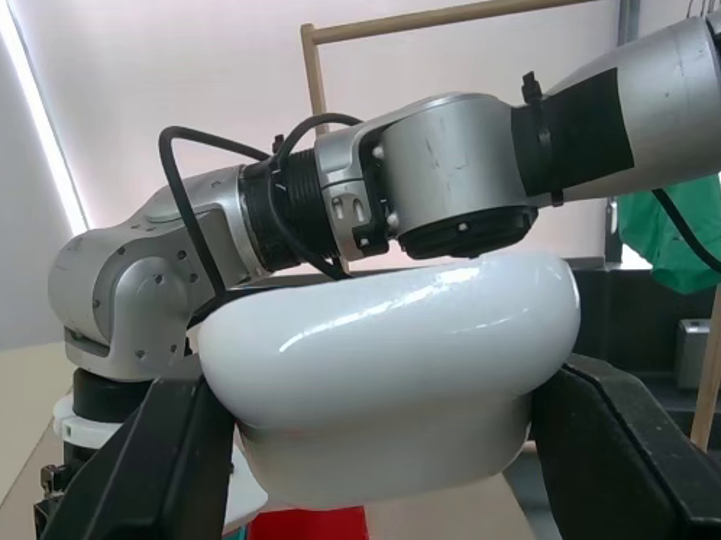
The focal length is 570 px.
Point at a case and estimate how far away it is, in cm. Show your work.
Position in the image: (390, 375)
Endpoints: (232, 410), (565, 358)
Apparent size = √((565 − 232)² + (410 − 358)²) = 337 px
Physical size ≈ 4.7 cm
Depth = focal length × physical size / apparent size = 570 × 4.7 / 337 = 7.9 cm
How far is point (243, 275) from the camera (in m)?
0.279
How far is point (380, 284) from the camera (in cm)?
8.0
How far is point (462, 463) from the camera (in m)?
0.095
